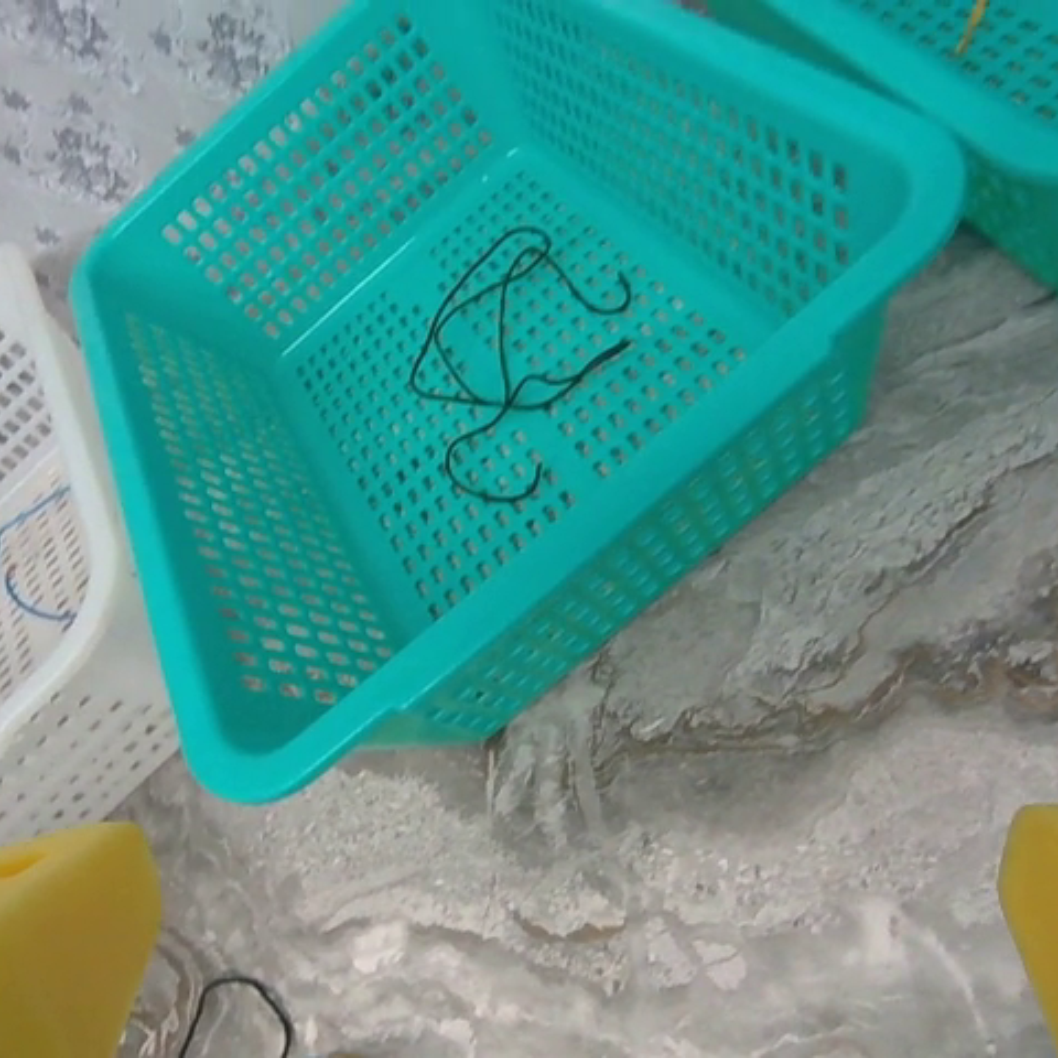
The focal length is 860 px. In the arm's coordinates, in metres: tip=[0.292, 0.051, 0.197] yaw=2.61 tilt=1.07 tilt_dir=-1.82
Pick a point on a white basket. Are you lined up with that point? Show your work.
White basket: at (16, 710)
Where the gripper would land if lowered vertically: (885, 979)
Gap right in the image ≈ -0.241 m
Gap up in the image ≈ 0.082 m
Image right, in the arm's axes = (cos(yaw), sin(yaw)) = (cos(2.61), sin(2.61)) = (-0.862, 0.507)
Image up, in the arm's axes = (-sin(yaw), cos(yaw)) = (-0.507, -0.862)
Move = gap right * image right + gap up * image up = -0.241 * (-0.862, 0.507) + 0.082 * (-0.507, -0.862) = (0.166, -0.193) m
Goal = tip + move = (0.292, 0.051) + (0.166, -0.193) = (0.458, -0.142) m
Distance to move = sqrt(0.166^2 + (-0.193)^2) = 0.255 m
Lined up (within 0.02 m)? 0.255 >= 0.02, so no
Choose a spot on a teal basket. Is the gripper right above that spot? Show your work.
Teal basket: at (342, 600)
Where the gripper would land if lowered vertically: (885, 979)
Gap right in the image ≈ -0.175 m
Gap up in the image ≈ 0.142 m
Image right, in the arm's axes = (cos(yaw), sin(yaw)) = (cos(2.61), sin(2.61)) = (-0.862, 0.507)
Image up, in the arm's axes = (-sin(yaw), cos(yaw)) = (-0.507, -0.862)
Move = gap right * image right + gap up * image up = -0.175 * (-0.862, 0.507) + 0.142 * (-0.507, -0.862) = (0.079, -0.211) m
Goal = tip + move = (0.292, 0.051) + (0.079, -0.211) = (0.371, -0.160) m
Distance to move = sqrt(0.079^2 + (-0.211)^2) = 0.225 m
Lined up (within 0.02 m)? 0.225 >= 0.02, so no
